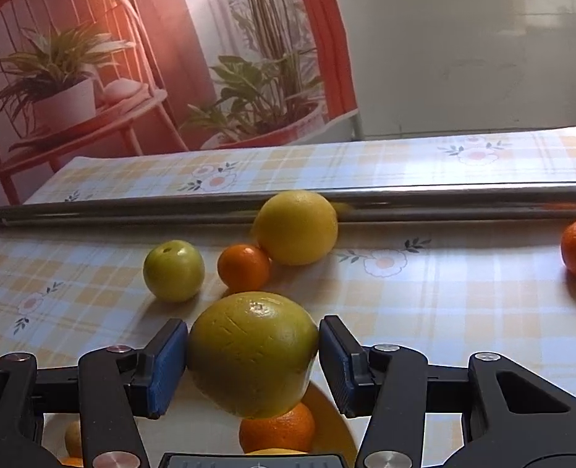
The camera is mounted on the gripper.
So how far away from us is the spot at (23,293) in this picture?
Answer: approximately 405 mm
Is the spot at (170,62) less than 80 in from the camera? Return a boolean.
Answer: true
